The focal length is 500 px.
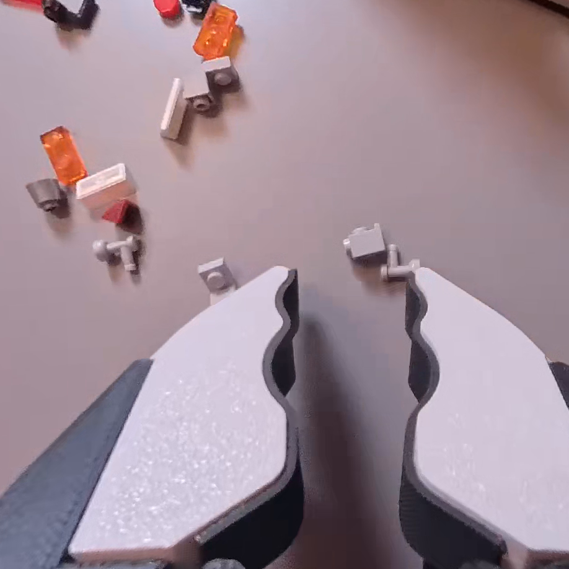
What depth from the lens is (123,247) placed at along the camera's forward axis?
0.16 meters

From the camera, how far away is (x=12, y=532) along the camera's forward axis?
0.07m

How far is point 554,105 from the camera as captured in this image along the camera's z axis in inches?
5.72

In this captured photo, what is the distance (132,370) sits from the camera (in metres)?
0.10

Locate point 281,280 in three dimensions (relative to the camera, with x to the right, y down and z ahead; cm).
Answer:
(0.1, 0.0, 12.0)

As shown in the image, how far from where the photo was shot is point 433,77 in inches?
6.04

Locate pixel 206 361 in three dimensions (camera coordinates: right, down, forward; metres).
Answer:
(-0.014, 0.015, 0.096)

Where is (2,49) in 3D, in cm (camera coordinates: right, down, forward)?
(-8.9, -7.5, 18.1)

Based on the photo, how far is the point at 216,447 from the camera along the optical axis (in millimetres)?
77

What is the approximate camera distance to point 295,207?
0.517 feet

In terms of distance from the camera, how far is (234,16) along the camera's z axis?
16.3 centimetres

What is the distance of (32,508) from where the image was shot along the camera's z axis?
0.07m
